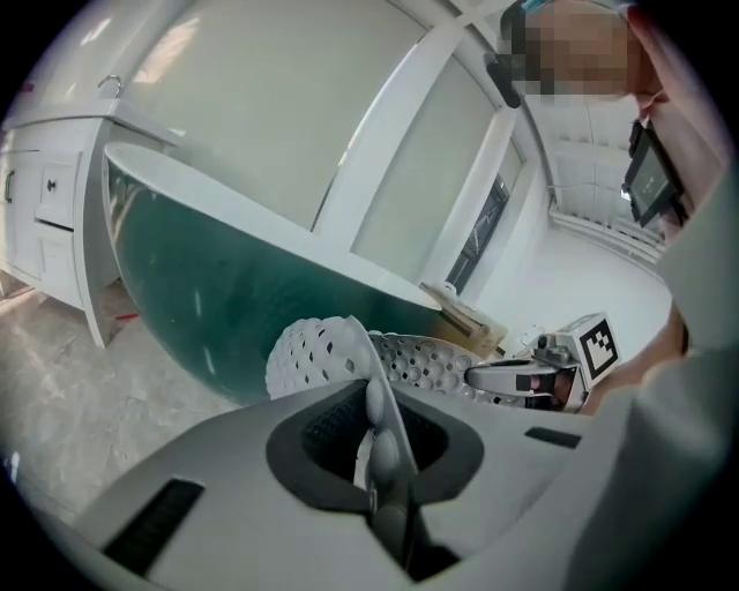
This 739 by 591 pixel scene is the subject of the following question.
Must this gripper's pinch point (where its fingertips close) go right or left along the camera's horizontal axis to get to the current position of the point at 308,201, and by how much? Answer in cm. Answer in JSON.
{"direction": "left", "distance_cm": 36.0}

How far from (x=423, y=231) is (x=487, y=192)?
699 mm

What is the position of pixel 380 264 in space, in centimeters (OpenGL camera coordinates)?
(8.6, 24.2, -134.8)

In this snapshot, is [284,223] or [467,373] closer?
[467,373]

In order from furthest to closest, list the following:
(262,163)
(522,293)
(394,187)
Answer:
(522,293) > (394,187) > (262,163)

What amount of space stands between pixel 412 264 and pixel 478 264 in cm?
109.1

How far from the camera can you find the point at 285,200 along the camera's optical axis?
0.861 m

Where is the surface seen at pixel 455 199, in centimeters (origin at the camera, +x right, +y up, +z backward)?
(76.0, 85.7, -134.3)

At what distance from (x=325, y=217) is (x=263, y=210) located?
31.5 centimetres

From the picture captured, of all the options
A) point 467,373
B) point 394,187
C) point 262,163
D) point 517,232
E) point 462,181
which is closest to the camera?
point 467,373

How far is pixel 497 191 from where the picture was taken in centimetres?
161.1

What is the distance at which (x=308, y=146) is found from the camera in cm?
76.5

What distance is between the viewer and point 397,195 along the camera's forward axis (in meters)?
1.133

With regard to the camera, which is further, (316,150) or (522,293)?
(522,293)

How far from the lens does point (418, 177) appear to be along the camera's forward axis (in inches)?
44.18

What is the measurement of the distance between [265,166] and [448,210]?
55.38 inches

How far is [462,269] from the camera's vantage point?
6.844 feet

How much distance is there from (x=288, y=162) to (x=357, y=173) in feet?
1.274

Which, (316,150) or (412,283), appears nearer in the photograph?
(316,150)

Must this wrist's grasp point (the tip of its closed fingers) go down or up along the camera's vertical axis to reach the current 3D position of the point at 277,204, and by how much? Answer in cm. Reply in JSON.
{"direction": "up", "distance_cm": 56.6}

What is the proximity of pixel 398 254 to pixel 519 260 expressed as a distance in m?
1.992

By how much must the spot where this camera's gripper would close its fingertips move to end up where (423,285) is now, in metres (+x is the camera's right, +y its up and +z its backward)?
(0.321, 0.117, -0.936)

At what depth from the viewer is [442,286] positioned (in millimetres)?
975

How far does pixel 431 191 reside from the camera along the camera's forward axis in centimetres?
121.7

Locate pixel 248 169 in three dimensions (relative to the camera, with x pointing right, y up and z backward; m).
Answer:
(-0.635, 0.671, -0.695)

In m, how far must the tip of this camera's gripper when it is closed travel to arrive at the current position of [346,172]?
1.008

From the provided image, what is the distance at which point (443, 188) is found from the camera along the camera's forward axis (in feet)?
4.106
